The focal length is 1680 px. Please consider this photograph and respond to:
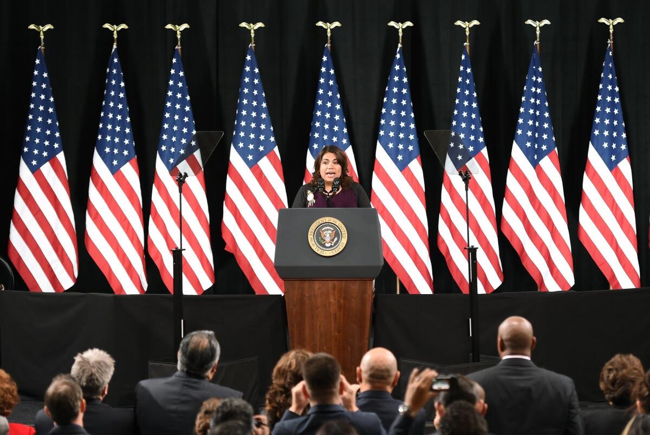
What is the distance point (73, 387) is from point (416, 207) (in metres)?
9.76

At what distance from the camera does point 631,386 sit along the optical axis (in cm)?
732

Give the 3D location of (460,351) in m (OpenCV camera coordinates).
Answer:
(1.09, 1.08, 13.52)

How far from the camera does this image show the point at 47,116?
54.2 ft

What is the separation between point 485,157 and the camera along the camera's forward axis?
16.3 m

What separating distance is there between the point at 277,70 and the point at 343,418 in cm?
1151

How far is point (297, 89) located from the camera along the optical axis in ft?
57.4

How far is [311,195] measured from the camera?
1202 centimetres

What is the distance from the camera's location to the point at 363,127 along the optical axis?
1731cm

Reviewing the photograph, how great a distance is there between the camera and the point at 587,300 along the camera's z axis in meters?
13.7

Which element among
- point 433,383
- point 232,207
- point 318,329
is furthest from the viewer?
point 232,207

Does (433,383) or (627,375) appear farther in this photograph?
(627,375)

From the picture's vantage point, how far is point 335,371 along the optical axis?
6.17m

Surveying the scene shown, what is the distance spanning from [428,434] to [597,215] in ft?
27.3

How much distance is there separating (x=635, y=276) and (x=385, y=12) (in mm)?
3908

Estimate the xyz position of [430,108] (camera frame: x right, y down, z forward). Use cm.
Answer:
(109, -113, 1736)

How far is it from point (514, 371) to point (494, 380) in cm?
10

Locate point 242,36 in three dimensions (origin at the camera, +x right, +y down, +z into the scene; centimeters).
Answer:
(-85, -189, 1748)

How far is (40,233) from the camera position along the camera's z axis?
53.0 ft

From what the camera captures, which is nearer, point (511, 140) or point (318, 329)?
point (318, 329)

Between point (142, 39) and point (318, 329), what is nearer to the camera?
point (318, 329)

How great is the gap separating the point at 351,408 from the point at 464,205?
9251 mm

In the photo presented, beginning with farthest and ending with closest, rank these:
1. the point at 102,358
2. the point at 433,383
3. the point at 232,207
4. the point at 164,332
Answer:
the point at 232,207 → the point at 164,332 → the point at 102,358 → the point at 433,383
